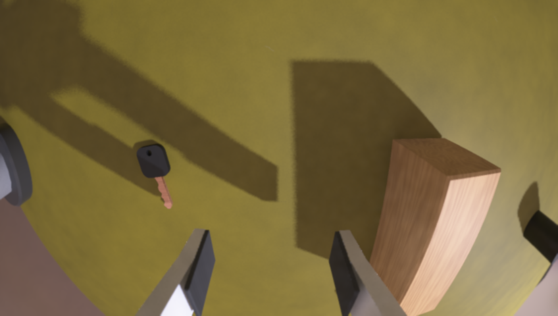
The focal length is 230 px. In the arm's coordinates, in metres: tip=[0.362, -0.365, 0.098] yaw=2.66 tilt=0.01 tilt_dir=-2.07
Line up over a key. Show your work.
Key: at (156, 168)
Where the gripper would land: (272, 214)
Offset right in the image ≈ -0.072 m
Offset up in the image ≈ 0.031 m
Image right, in the arm's axes = (cos(yaw), sin(yaw)) = (cos(2.66), sin(2.66)) = (-0.886, 0.463)
Image up, in the arm's axes = (-sin(yaw), cos(yaw)) = (-0.463, -0.886)
Move = offset right × image right + offset up × image up = -0.072 × (-0.886, 0.463) + 0.031 × (-0.463, -0.886) = (0.049, -0.061) m
Target = tip + move = (0.362, -0.365) + (0.049, -0.061) = (0.411, -0.426) m
Distance to move = √(0.049² + (-0.061)²) = 0.078 m
Lined up before moving (within 0.02 m)? 0.078 ≥ 0.02, so no
